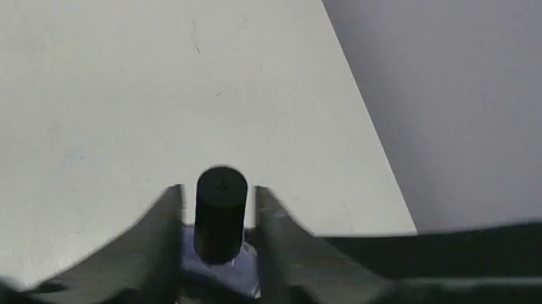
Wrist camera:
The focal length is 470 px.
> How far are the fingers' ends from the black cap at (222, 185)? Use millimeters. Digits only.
16
